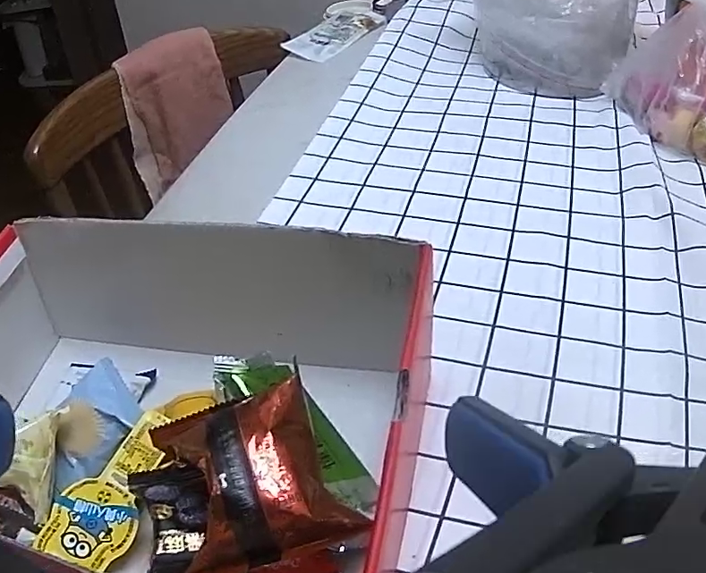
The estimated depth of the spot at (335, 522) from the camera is 26.6 cm.
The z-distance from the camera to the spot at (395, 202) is 57.6 cm.
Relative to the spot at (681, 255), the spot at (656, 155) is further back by 11.3 cm.
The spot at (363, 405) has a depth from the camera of 41.2 cm.
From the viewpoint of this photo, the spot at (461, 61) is 81.1 cm away.
